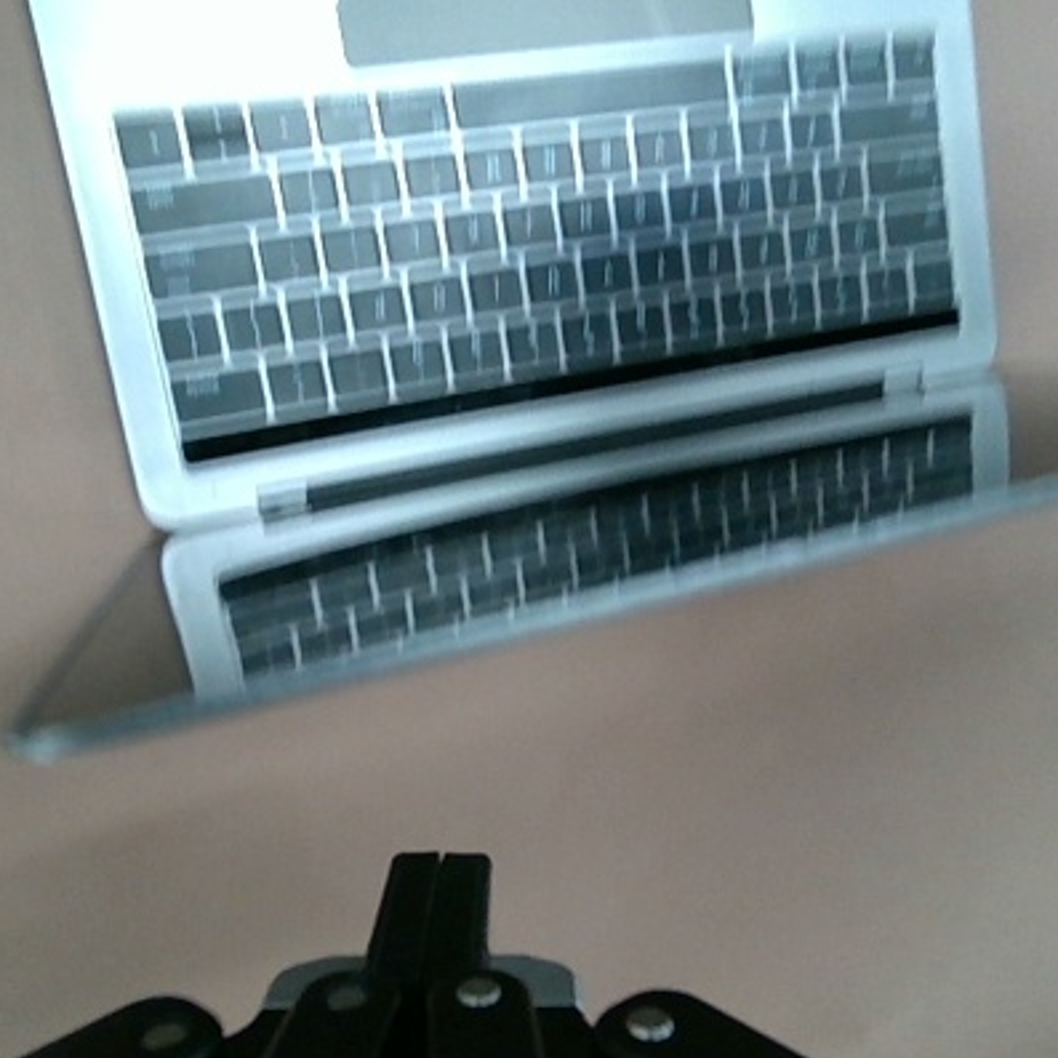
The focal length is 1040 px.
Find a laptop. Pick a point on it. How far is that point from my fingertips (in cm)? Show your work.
Where the fingertips would meet: at (441, 913), depth ≈ 16.4 cm
Laptop: at (483, 179), depth ≈ 32.0 cm
Ahead = object depth - fingertip depth = 32.0 - 16.4 = 15.6 cm
Right of the fingertips ≈ 0.3 cm
Down from the fingertips ≈ -16.9 cm
Total distance = sqrt(ahead^2 + right^2 + down^2) = sqrt(15.6^2 + 0.3^2 + (-16.9)^2) = 23.0 cm
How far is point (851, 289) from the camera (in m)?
0.36
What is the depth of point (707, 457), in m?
0.35
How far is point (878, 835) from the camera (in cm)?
40.1
